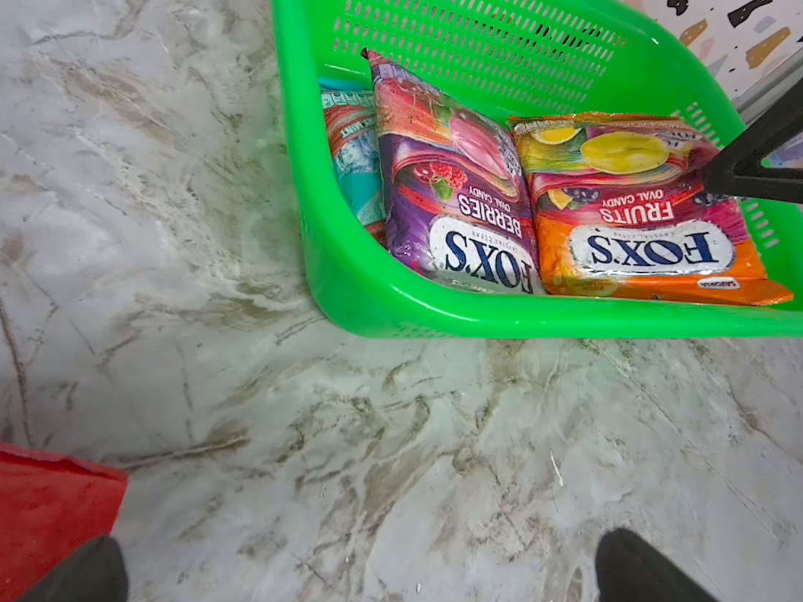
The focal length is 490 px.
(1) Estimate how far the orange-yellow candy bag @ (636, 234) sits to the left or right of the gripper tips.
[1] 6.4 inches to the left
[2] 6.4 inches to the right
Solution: [2] 6.4 inches to the right
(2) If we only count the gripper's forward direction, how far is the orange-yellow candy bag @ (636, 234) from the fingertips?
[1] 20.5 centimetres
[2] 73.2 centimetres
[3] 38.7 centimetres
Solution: [1] 20.5 centimetres
